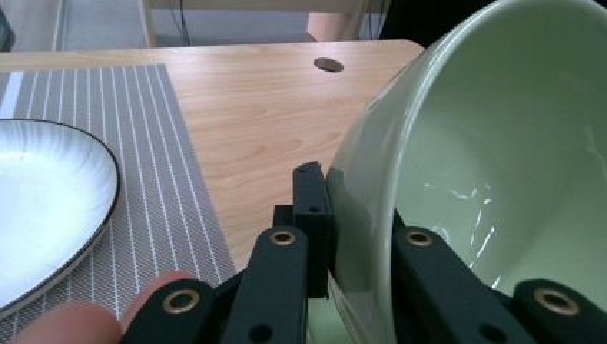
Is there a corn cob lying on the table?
No, there isn't one.

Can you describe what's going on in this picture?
A black gripper is holding a pale green bowl by its rim above a wooden table, with a white dark-rimmed dish on a grey striped mat to the left.

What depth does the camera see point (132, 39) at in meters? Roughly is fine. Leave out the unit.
1.84

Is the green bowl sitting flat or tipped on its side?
The green bowl is tipped on its side in the gripper.

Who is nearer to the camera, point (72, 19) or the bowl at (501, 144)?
bowl at (501, 144)

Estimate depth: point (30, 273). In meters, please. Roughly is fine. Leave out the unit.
0.19

